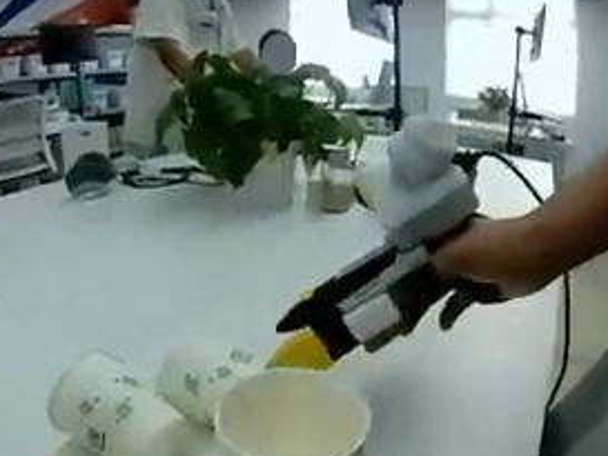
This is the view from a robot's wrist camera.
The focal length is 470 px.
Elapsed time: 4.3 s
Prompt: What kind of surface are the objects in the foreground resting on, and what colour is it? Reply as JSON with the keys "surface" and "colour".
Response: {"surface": "table", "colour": "white"}

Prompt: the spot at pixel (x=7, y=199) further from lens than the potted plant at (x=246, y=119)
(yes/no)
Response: yes

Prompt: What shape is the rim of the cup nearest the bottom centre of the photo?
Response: Round

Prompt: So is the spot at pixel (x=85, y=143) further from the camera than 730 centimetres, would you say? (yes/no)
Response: no

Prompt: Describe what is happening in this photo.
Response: A person's arm reaches in from the right, holding a grey and black hand-held device with a cable over a white table. Several white cups sit near the front of the table, and a leafy green plant stands further back. Behind the table are another person, shelves and bright windows.

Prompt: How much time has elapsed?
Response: The elapsed time is 4.3 seconds.

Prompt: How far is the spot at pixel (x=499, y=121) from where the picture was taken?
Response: around 384.3 centimetres

